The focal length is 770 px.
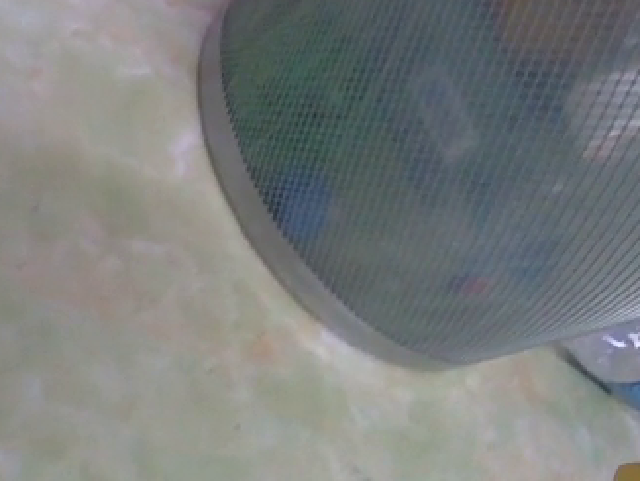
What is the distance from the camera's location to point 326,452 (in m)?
0.298

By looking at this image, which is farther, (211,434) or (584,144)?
(211,434)

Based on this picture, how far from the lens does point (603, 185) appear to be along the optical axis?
22.7 cm

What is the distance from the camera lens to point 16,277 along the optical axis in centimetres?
23.6

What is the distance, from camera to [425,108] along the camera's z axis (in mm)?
241

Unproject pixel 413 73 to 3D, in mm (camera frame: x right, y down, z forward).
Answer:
(28, -51, 240)

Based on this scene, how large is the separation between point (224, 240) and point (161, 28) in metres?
0.101

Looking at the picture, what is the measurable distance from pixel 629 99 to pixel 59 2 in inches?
8.25

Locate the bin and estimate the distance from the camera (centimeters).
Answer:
(525,136), 22.8 centimeters

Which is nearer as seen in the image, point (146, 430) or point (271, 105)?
point (146, 430)

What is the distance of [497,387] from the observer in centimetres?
39.2

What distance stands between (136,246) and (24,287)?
4.8 centimetres

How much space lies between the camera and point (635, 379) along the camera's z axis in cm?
41.7

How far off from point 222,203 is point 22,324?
0.105 m

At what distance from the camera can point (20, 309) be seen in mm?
233

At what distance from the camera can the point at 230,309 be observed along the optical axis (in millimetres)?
293

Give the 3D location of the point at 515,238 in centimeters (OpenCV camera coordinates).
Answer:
(5.9, -0.1, 25.0)
